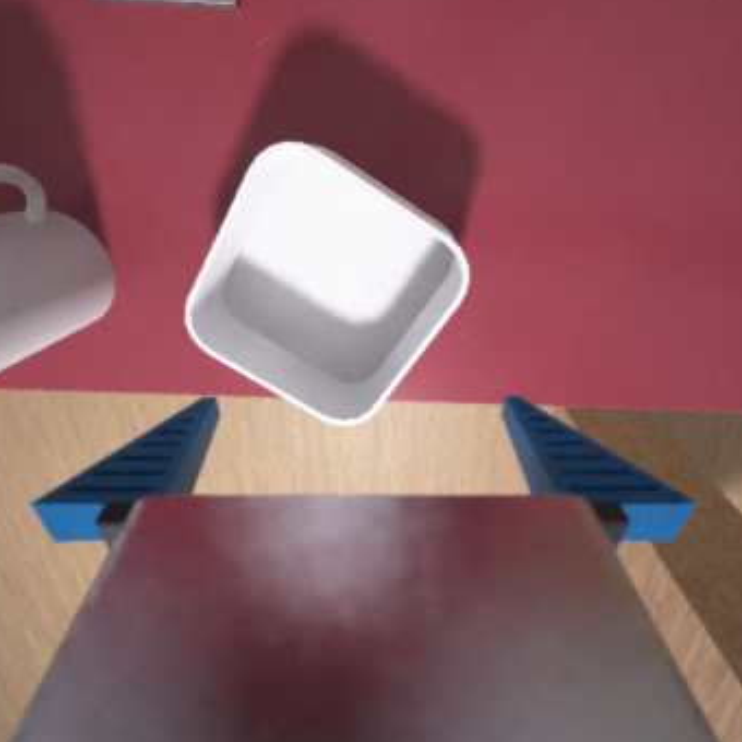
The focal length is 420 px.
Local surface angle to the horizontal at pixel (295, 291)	0°
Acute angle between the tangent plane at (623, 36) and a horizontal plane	0°
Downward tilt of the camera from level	62°
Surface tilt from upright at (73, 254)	0°
